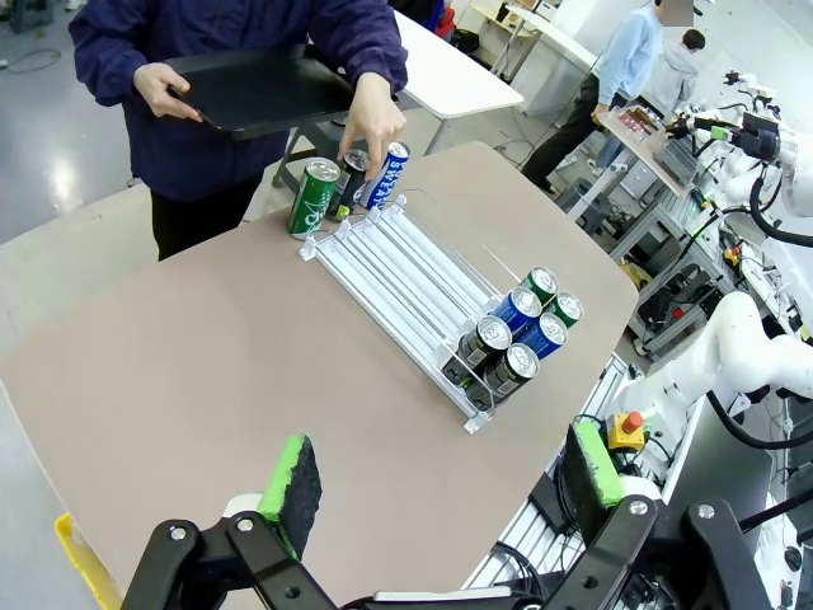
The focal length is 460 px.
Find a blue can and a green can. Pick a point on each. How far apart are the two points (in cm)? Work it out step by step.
Blue can: pixel (546, 336), depth ≈ 60.9 cm
Green can: pixel (320, 177), depth ≈ 62.4 cm
Difference across the image ≈ 38.4 cm
Depth difference = 62.4 − 60.9 = 1.5 cm
Distance = √(difference across the image² + depth difference²) = √(38.4² + 1.5²) = 38.4 cm
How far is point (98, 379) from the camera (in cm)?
46.5
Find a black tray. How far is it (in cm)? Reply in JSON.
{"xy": [252, 94], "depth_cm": 63.3}
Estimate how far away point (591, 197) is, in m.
2.213
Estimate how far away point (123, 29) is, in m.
0.531
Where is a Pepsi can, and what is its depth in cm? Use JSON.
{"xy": [399, 158], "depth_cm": 74.3}
